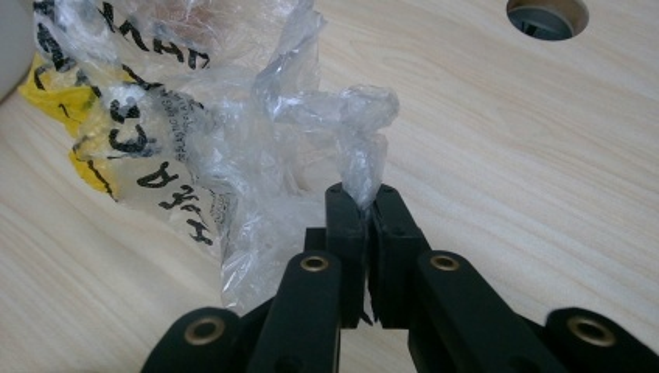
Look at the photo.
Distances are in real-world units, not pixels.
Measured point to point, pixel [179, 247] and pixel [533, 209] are 0.185 m apart.
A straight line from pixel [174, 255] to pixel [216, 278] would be 0.027 m long.
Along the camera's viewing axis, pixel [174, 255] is 0.176 m out.
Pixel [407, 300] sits 0.077 m from the camera.
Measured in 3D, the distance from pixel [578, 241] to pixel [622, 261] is 0.020 m.
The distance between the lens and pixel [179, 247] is 0.178 m.
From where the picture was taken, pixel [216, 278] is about 0.170 m away.
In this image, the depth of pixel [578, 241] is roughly 0.163 m.
